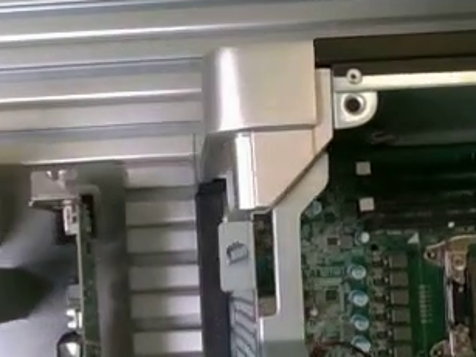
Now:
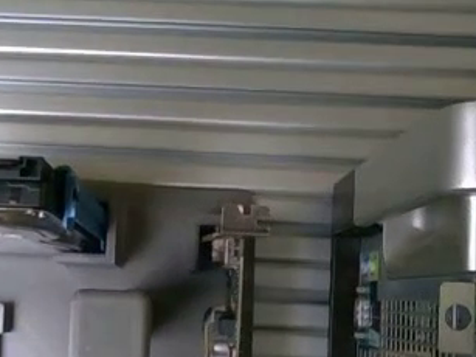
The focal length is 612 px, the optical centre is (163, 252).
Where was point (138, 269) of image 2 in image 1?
[15, 246]
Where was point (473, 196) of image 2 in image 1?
[237, 138]
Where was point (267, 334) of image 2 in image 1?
[145, 297]
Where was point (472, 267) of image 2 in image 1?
[242, 206]
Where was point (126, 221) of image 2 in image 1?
out of view
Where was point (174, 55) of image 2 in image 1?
[33, 35]
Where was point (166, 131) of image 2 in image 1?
[32, 110]
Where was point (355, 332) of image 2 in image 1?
[222, 286]
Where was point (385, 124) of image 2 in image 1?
hidden
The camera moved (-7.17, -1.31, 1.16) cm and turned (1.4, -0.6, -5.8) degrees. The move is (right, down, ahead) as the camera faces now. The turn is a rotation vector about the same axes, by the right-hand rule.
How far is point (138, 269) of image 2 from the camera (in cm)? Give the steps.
Match in image 1: (15, 246)
Lens distortion: small
Corrected for the turn = (15, 246) rotated by (-1.4, 0.6, 5.8) degrees = (22, 246)
Disparity in x = 22 - 138 = -116 px
Pixels from centre = 22 - 163 = -141 px
Depth = (focal length × move right - pixels from centre × move ahead) / disparity = (612 × (-7.17) - (-141) × 1.16) / (-116) = (-4388.04 - (-163.56)) / (-116) = -4224.48 / (-116) = 36.4 cm
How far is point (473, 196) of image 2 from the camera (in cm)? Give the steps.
Match in image 1: (237, 138)
Lens distortion: small
Corrected for the turn = (237, 138) rotated by (-1.4, 0.6, 5.8) degrees = (254, 162)
Disparity in x = 254 - 473 = -219 px
Pixels from centre = 254 - 163 = 91 px
Depth = (focal length × move right - pixels from centre × move ahead) / disparity = (612 × (-7.17) - 91 × 1.16) / (-219) = (-4388.04 - 105.56) / (-219) = -4493.6 / (-219) = 20.5 cm
